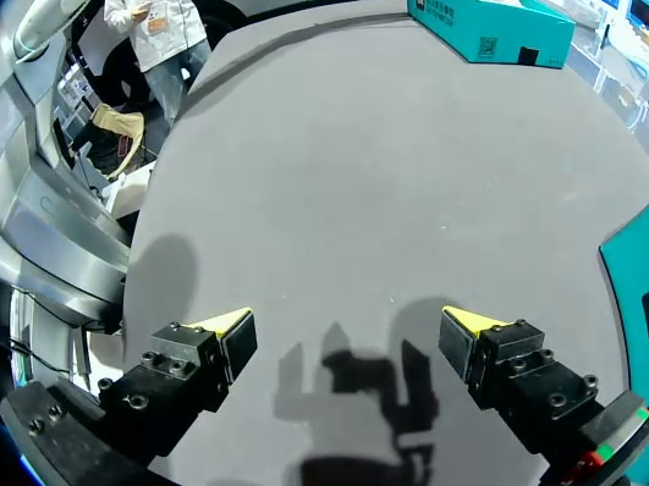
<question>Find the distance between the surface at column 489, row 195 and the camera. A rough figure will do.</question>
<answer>24 centimetres</answer>
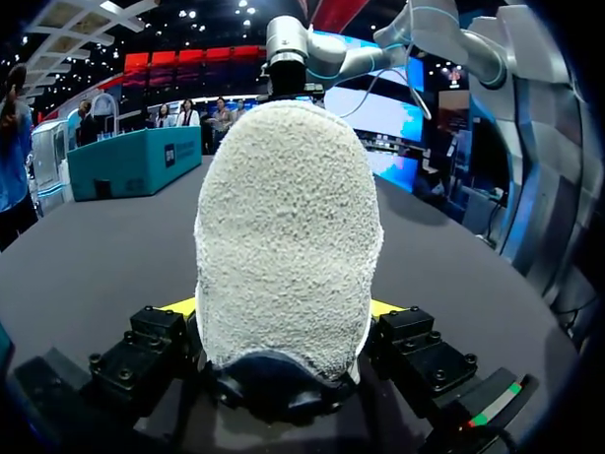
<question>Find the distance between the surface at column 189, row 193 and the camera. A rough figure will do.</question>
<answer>37 centimetres</answer>
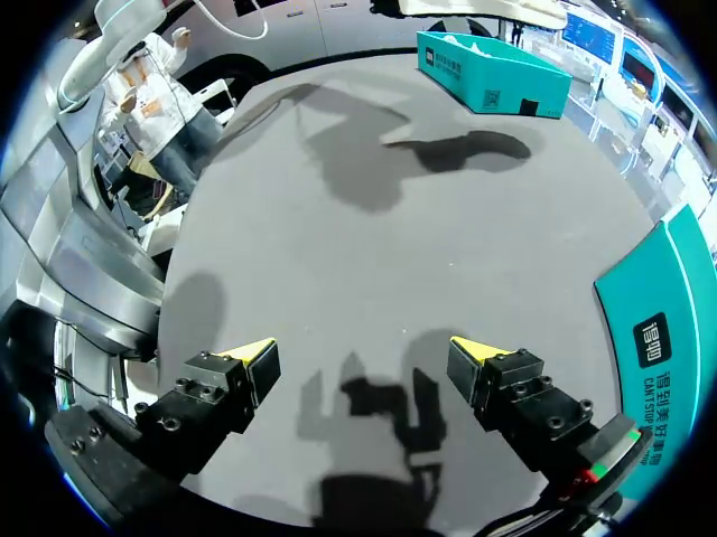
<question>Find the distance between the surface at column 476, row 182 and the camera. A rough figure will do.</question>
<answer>30 centimetres</answer>
